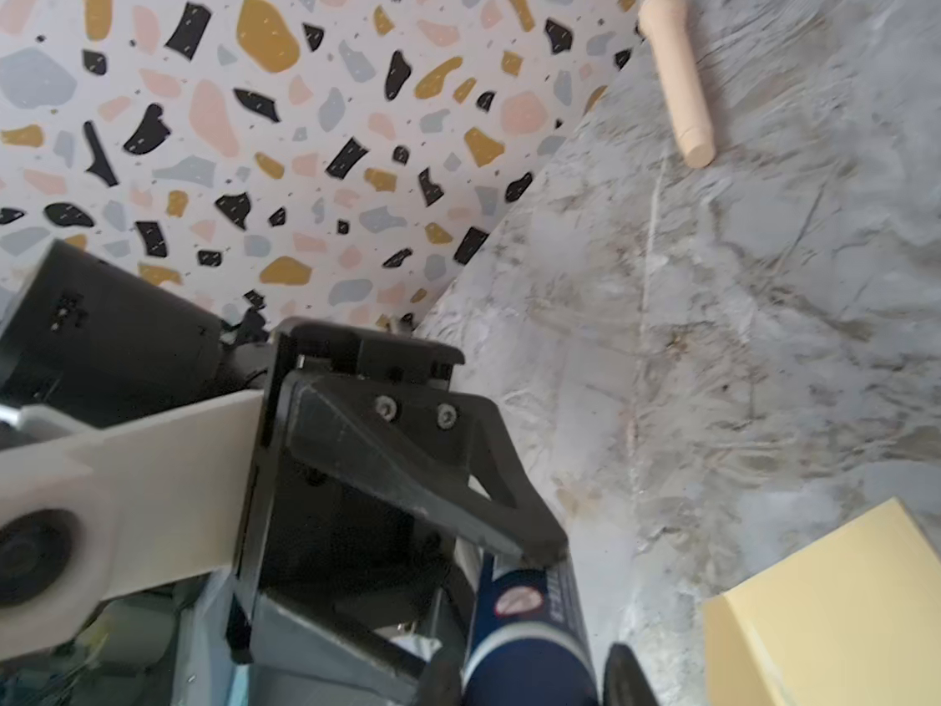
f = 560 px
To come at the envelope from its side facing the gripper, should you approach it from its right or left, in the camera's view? left
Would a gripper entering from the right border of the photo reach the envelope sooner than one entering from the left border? yes
